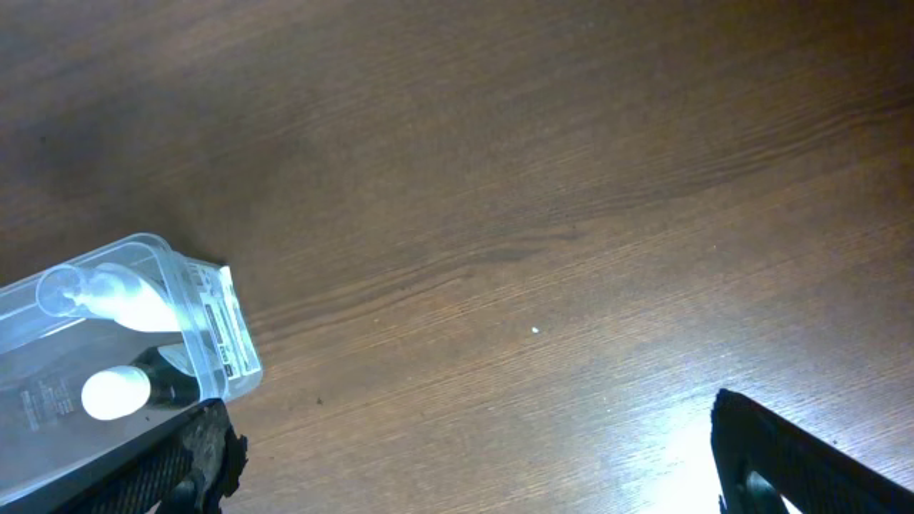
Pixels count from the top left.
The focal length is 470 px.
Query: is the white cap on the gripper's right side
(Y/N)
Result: N
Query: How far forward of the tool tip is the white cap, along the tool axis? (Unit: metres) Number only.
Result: 0.152
